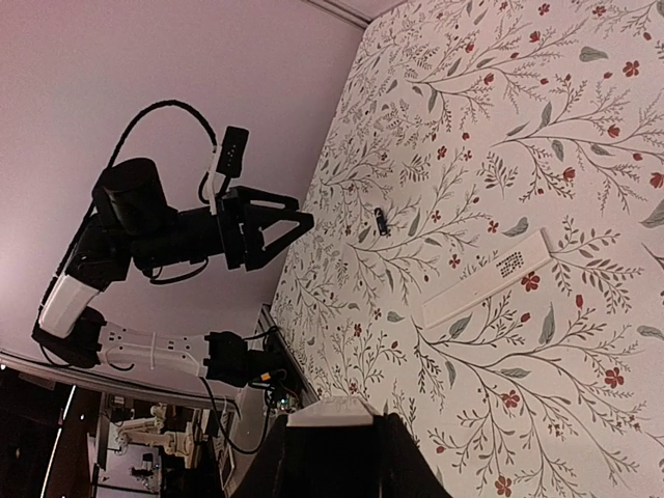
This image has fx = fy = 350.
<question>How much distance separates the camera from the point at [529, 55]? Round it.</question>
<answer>11 in, roughly.</answer>
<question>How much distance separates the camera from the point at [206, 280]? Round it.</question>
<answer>30 in, roughly.</answer>
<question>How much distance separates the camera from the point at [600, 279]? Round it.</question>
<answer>8 in, roughly.</answer>
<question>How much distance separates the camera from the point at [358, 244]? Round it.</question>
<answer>20 in, roughly.</answer>
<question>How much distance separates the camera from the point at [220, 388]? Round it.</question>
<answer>33 in, roughly.</answer>
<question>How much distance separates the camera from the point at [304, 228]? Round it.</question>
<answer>15 in, roughly.</answer>
